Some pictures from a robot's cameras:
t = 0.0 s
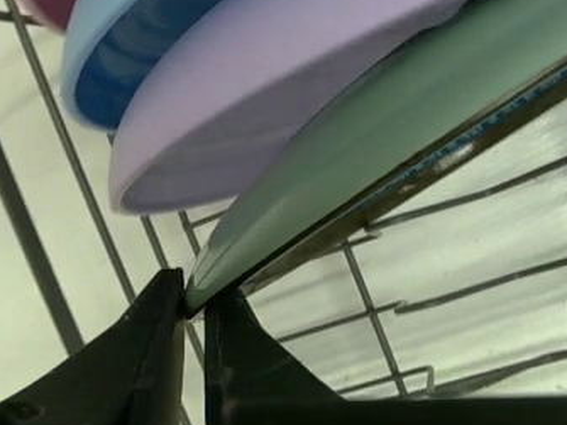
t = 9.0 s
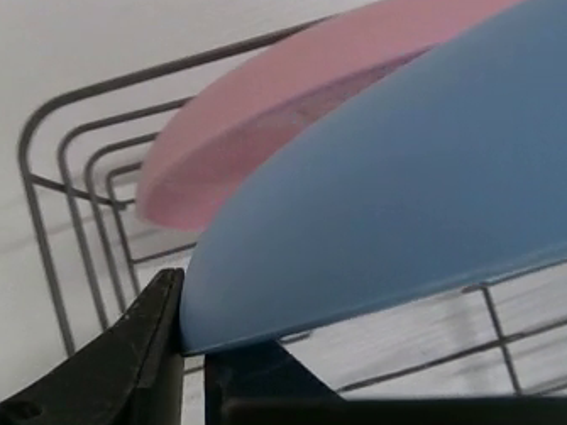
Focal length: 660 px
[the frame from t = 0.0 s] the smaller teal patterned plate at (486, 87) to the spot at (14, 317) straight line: 302 millimetres
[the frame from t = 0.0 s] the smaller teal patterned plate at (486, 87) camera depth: 96 millimetres
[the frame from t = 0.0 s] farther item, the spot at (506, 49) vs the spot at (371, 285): the spot at (371, 285)
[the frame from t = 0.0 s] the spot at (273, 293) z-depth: 315 millimetres
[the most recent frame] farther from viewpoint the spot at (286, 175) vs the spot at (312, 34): the spot at (312, 34)
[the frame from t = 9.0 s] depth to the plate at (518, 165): 64 millimetres
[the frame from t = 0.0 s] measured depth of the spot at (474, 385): 309 millimetres
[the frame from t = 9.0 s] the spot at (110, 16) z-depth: 358 millimetres
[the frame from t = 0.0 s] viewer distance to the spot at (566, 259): 295 millimetres
